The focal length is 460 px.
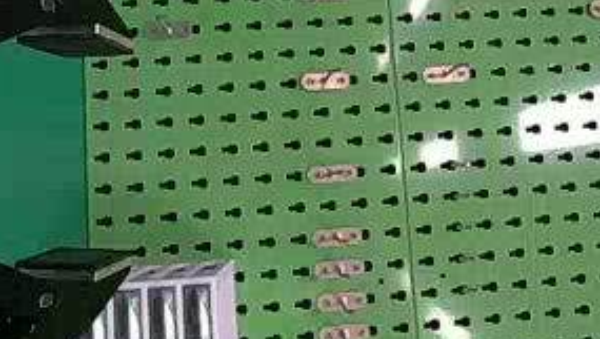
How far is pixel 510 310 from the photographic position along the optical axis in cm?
71.7

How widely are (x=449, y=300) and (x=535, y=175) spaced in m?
0.248

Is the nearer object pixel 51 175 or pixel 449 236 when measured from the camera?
pixel 51 175

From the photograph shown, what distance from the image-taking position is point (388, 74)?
0.734m

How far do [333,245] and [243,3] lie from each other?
0.419 m

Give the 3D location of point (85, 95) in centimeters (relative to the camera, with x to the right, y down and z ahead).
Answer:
(-33.8, -11.7, 72.8)

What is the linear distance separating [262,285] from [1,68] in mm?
459

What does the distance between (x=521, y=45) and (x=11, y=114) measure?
780 millimetres

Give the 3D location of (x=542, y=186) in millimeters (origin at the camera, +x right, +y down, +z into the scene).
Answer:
(410, 29, 748)

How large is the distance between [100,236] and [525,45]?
77.1cm

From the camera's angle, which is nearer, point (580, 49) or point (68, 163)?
point (68, 163)

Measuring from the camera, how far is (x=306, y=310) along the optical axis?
71.5 cm

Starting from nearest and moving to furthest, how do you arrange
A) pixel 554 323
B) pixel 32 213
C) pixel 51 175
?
pixel 32 213 → pixel 51 175 → pixel 554 323

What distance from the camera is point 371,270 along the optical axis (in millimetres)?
719

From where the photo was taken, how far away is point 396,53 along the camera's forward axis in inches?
29.01

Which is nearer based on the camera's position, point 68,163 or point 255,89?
point 68,163

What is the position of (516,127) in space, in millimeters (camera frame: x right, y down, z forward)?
(359, -70, 730)

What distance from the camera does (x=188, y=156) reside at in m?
0.726

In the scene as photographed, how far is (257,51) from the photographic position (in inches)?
29.66

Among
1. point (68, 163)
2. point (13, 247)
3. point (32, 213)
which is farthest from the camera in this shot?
point (68, 163)

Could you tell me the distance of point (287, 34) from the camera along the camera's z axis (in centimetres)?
73.7

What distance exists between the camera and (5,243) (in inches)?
20.88

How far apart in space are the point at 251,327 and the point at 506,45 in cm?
61.8
